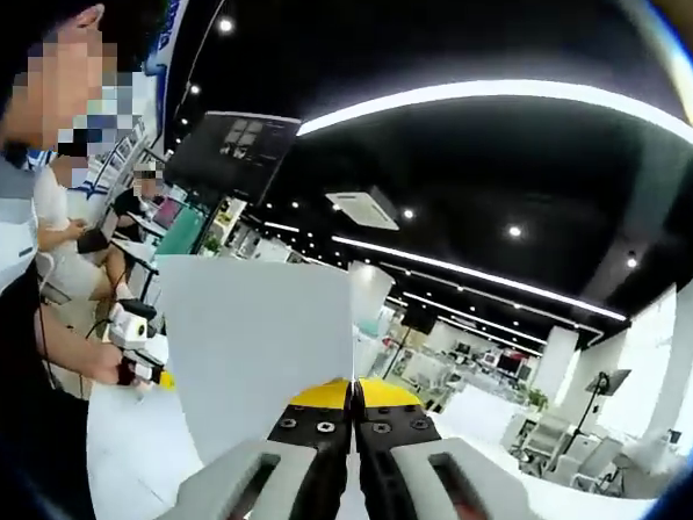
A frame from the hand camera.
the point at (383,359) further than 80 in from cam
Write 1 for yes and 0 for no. 1
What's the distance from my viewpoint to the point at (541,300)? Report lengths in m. 3.857 m
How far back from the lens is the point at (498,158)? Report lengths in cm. 200.0 cm
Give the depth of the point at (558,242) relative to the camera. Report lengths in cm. 238.4 cm
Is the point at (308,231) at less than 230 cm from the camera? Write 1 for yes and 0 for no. 0
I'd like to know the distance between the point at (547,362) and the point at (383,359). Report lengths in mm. 3720 mm
